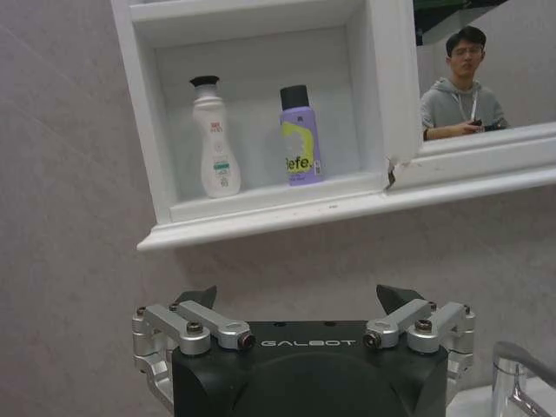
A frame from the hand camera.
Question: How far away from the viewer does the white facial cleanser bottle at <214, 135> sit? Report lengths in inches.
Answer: 16.3 inches

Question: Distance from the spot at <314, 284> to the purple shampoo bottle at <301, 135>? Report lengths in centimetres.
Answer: 24.2 centimetres

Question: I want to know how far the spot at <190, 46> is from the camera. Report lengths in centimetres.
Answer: 46.4 centimetres

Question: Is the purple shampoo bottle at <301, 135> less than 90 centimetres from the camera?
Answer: yes

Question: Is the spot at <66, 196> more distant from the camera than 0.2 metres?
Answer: yes

